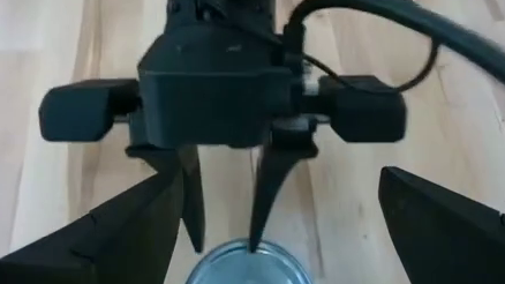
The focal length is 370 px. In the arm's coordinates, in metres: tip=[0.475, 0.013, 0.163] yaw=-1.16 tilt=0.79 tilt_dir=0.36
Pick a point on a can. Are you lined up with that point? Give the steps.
Can: at (249, 279)
Where the gripper would land if it went straight down: (259, 233)
Gap right in the image ≈ -0.004 m
Gap up in the image ≈ -0.023 m
Image right, in the arm's axes = (cos(yaw), sin(yaw)) = (cos(-1.16), sin(-1.16)) = (0.399, -0.917)
Image up, in the arm's axes = (-sin(yaw), cos(yaw)) = (0.917, 0.399)
Move = gap right × image right + gap up × image up = -0.004 × (0.399, -0.917) + (-0.023) × (0.917, 0.399) = (-0.023, -0.006) m
New position = tip + move = (0.475, 0.013) + (-0.023, -0.006) = (0.452, 0.007) m
Length of the move = √((-0.023)² + (-0.006)²) = 0.024 m
Lined up (within 0.02 m)? 0.024 ≥ 0.02, so no
